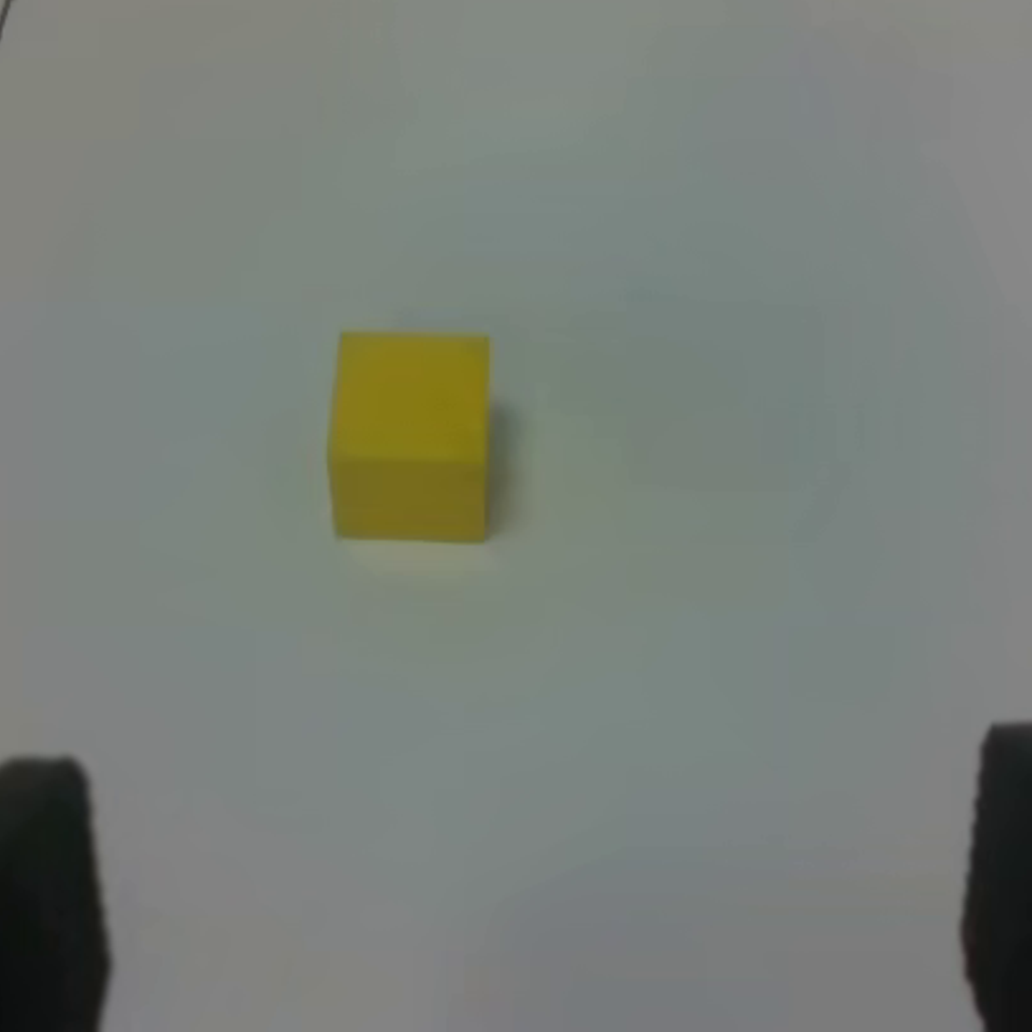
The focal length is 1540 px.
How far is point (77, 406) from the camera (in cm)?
43.2
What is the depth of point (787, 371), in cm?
44.4
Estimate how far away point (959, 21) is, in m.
0.54
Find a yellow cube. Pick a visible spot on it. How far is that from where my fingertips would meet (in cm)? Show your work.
Where the fingertips would meet: at (501, 810), depth ≈ 12.0 cm
Yellow cube: at (409, 391), depth ≈ 39.0 cm
Ahead = object depth - fingertip depth = 39.0 - 12.0 = 27.0 cm
Right of the fingertips ≈ -1.8 cm
Down from the fingertips ≈ -3.8 cm
Distance = √(ahead² + right² + down²) = √(27.0² + (-1.8)² + (-3.8)²) = 27.3 cm
